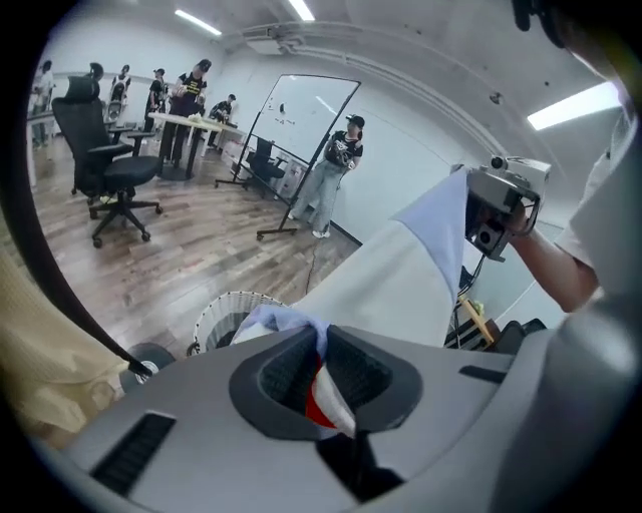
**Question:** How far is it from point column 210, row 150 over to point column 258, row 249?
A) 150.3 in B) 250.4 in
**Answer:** A) 150.3 in

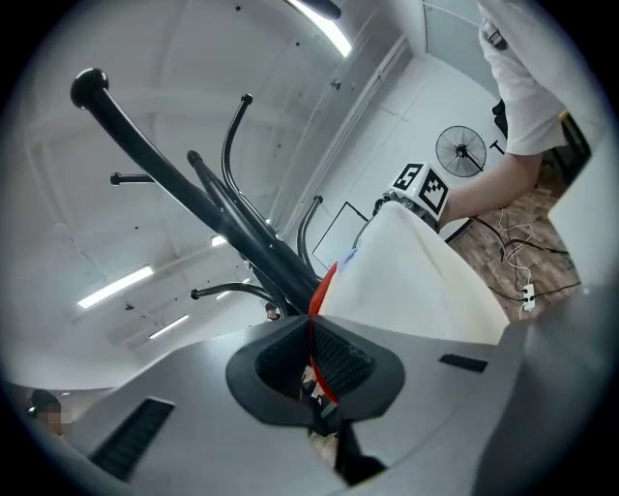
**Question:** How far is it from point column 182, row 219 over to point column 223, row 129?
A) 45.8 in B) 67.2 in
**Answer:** B) 67.2 in

